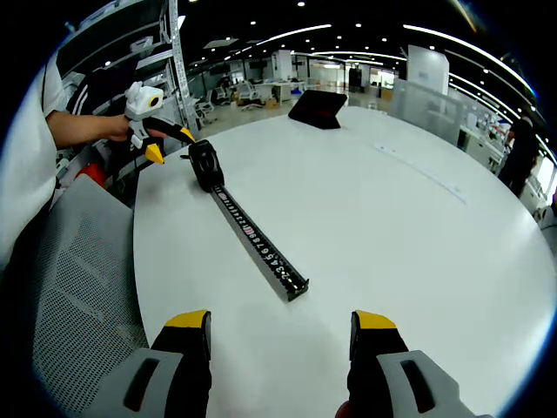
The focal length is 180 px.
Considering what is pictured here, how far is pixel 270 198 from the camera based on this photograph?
0.286m

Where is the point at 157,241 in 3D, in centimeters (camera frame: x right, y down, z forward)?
(-19.3, 3.2, 24.1)

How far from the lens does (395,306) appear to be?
0.154m

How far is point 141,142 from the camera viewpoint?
25.2 cm

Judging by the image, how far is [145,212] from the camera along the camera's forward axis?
0.300 meters

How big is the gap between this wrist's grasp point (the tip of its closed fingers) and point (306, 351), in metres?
0.060

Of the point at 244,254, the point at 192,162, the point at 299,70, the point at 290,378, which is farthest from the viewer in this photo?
the point at 299,70

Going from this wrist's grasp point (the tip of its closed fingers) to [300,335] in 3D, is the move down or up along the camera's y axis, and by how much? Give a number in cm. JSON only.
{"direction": "down", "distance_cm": 4.5}

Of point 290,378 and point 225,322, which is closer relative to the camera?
point 290,378

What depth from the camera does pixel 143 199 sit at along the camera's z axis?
1.095 feet

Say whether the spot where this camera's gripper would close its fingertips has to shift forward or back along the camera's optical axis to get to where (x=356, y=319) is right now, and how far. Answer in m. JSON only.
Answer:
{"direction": "back", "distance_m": 0.040}

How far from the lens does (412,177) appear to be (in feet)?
1.031

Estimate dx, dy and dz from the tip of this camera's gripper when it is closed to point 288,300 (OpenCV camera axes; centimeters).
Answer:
(0.4, 1.7, 4.6)

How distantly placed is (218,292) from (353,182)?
274mm

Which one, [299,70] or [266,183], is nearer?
[266,183]

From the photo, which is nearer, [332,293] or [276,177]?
[332,293]

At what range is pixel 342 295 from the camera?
0.172m

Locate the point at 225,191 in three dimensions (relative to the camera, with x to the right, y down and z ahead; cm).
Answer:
(-9.3, -5.1, 30.0)

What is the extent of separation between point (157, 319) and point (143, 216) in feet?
0.733

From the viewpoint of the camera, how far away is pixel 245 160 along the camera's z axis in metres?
0.386

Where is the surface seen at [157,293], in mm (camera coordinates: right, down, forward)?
(-152, 90, 179)

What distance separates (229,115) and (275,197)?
4.203 m

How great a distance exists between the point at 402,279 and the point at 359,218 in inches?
4.17

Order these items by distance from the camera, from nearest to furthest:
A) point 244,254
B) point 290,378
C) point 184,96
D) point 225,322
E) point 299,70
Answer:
point 290,378
point 225,322
point 244,254
point 184,96
point 299,70

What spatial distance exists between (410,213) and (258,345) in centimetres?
28.0

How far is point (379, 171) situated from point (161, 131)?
1.543 feet

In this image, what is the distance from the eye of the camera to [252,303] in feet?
0.568
